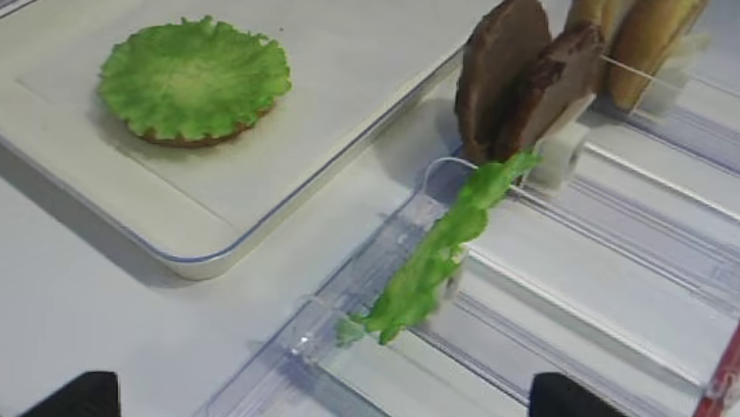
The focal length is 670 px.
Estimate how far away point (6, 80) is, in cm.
43.9
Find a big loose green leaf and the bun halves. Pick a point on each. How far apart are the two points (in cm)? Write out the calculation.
Big loose green leaf: at (436, 253), depth ≈ 25.2 cm
Bun halves: at (648, 6), depth ≈ 37.4 cm
Offset in the image plane ≈ 19.5 cm
Depth offset = 37.4 − 25.2 = 12.2 cm
Distance = √(offset in the image plane² + depth offset²) = √(19.5² + 12.2²) = 23.0 cm
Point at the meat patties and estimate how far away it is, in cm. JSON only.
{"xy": [525, 74], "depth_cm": 32.8}
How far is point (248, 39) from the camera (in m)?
0.436
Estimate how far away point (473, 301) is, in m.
0.345
